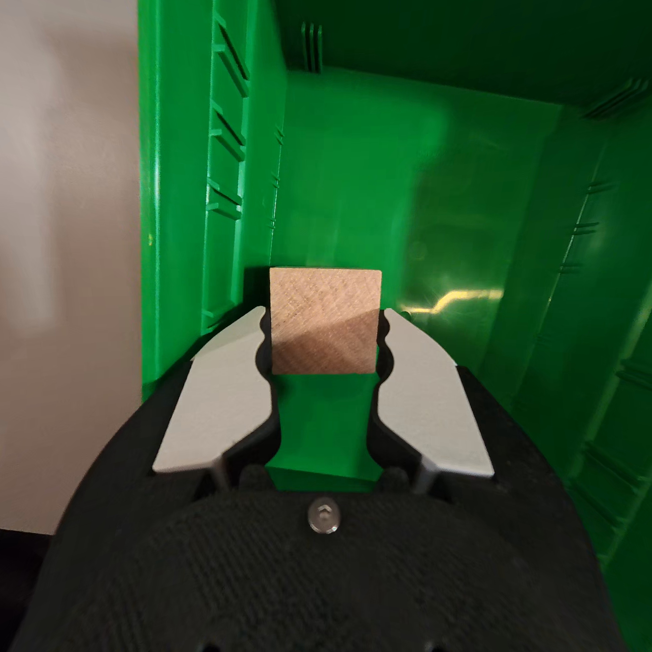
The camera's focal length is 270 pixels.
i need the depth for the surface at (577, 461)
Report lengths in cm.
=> Roughly 15.1cm.
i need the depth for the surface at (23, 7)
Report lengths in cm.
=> Roughly 14.5cm.
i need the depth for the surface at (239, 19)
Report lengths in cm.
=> Roughly 9.7cm.
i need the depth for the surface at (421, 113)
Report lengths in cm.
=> Roughly 15.4cm.
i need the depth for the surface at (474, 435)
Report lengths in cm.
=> Roughly 7.0cm.
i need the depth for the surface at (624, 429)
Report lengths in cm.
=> Roughly 13.1cm.
